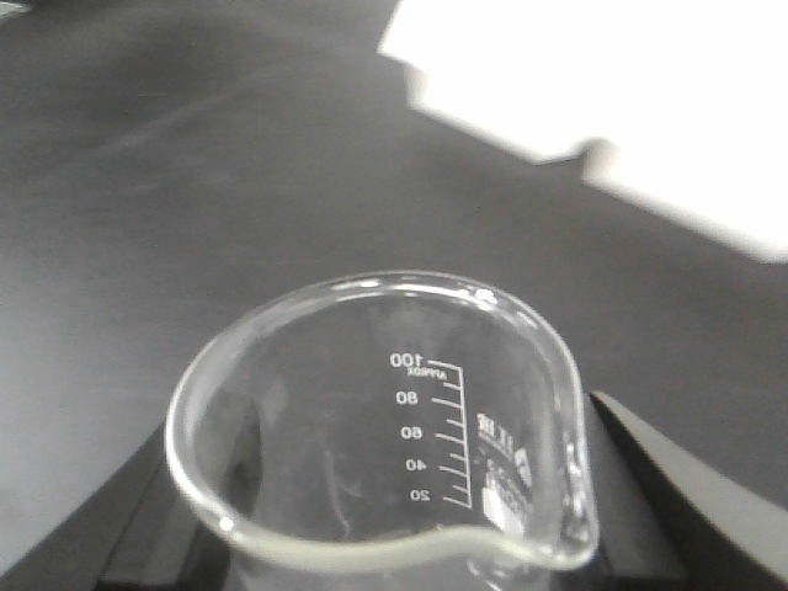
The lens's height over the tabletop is 10.4 in.
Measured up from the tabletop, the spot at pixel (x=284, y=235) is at 0.0 in.
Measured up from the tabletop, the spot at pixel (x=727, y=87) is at 3.6 in.
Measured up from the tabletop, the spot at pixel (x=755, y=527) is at 7.7 in.
